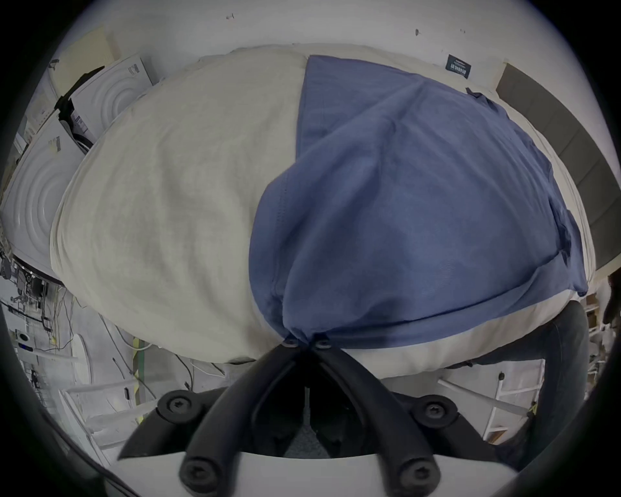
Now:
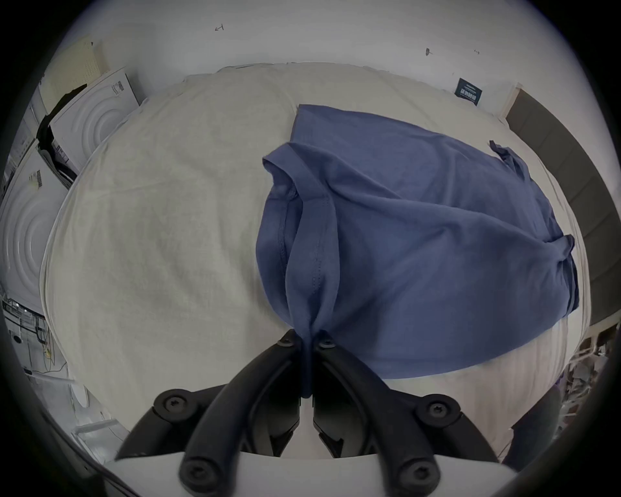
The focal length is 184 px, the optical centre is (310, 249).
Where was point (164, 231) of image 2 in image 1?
[216, 103]
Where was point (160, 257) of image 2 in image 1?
[213, 110]
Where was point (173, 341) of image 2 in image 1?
[217, 137]
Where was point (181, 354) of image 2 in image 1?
[222, 140]
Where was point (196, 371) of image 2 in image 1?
[233, 145]
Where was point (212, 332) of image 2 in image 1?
[255, 123]
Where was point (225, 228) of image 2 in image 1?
[267, 92]
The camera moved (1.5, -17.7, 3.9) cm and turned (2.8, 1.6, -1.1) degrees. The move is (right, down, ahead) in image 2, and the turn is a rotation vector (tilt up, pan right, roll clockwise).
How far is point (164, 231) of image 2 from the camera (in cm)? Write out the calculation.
Same point in image 1: (216, 103)
Lens distortion: too large to triangulate
Depth: about 14.5 cm
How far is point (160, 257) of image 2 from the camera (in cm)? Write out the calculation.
Same point in image 1: (213, 110)
Lens distortion: too large to triangulate
Depth: about 13.4 cm
